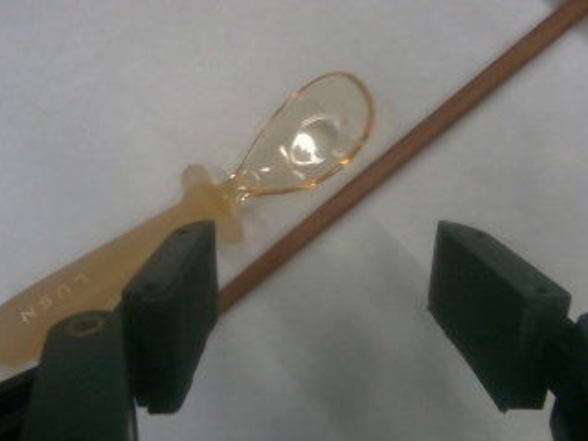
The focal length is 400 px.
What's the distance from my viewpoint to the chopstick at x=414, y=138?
Approx. 12.6 cm.
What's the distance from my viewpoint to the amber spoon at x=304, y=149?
Approx. 12.7 cm.
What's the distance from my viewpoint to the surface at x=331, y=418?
Approx. 11.9 cm.
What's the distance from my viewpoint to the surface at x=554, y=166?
Approx. 12.6 cm.
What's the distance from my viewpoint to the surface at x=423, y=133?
Approx. 12.6 cm.
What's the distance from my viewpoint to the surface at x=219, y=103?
Approx. 12.9 cm.
